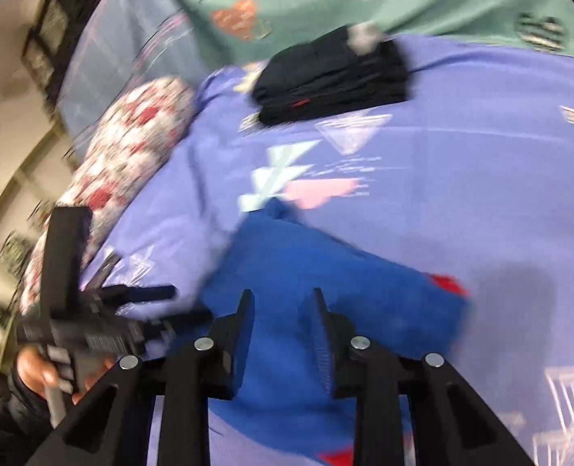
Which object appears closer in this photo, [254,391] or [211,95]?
[254,391]

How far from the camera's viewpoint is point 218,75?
57.8cm

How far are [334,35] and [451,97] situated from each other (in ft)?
0.681

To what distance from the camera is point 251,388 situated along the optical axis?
5.35 inches

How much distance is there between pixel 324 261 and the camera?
0.539 feet

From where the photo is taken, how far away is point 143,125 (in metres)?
0.546

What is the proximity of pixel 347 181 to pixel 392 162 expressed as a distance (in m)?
0.059

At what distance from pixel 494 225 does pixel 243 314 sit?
224 millimetres

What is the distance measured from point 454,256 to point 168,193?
50.4cm

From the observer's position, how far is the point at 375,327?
0.407 feet

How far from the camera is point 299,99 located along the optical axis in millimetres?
343

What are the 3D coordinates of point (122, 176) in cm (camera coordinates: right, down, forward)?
(-40.8, -14.1, 51.3)

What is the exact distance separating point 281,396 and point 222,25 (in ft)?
2.533

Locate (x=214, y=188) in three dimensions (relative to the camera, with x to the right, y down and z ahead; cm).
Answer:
(-12.1, -7.6, 40.4)

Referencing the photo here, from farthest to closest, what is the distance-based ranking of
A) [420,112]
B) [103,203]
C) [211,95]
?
[211,95] > [103,203] > [420,112]

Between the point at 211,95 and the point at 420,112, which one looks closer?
the point at 420,112

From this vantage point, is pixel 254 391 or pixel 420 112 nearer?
pixel 254 391

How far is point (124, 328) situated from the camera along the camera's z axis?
12.4 centimetres

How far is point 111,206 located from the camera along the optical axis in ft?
1.635

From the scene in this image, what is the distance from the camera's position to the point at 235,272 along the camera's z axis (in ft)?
0.656

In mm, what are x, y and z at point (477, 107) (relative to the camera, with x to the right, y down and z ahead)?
(260, -171, 232)

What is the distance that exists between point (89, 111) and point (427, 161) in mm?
1499

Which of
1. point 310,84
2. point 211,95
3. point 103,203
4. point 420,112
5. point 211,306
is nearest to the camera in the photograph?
point 211,306
